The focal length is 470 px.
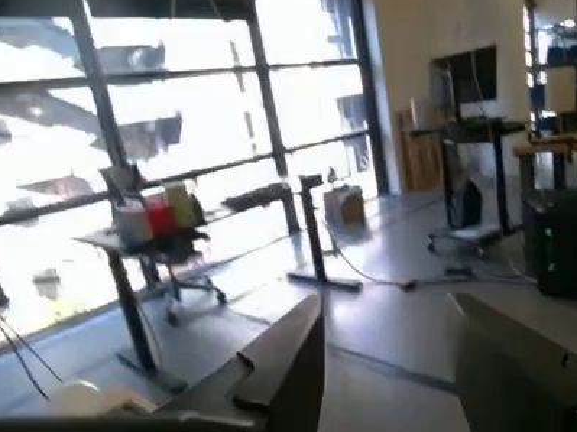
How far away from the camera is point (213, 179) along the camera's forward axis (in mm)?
4208

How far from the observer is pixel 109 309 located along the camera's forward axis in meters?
3.664

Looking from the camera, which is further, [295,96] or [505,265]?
[295,96]

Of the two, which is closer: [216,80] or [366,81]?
[216,80]

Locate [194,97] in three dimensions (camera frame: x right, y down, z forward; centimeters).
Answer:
(-76.7, -98.9, 405.6)

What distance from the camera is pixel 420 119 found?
342.4cm

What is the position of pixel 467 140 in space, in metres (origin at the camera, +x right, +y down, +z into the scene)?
(1.267, -0.533, 3.178)

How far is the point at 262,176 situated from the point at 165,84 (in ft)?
3.892

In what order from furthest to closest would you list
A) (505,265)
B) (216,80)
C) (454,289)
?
(216,80), (505,265), (454,289)

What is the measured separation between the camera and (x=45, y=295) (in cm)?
340.7

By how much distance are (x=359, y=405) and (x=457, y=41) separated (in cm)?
431.9

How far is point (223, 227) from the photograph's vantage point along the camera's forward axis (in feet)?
13.944

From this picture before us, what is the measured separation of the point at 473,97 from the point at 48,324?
3333 millimetres

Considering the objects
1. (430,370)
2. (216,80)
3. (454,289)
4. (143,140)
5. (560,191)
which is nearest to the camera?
(430,370)

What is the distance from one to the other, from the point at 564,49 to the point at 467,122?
230.0 centimetres

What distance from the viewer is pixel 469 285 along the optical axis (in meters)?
2.912

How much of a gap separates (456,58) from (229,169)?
216.0cm

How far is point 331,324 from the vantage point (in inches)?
109.65

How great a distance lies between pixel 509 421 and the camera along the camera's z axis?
0.068 meters

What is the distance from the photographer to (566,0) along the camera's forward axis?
4396 millimetres

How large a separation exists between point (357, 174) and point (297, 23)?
1.739m

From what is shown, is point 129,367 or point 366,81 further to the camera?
point 366,81

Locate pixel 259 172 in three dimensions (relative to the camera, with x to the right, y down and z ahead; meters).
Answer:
(-0.257, -0.410, 4.525)
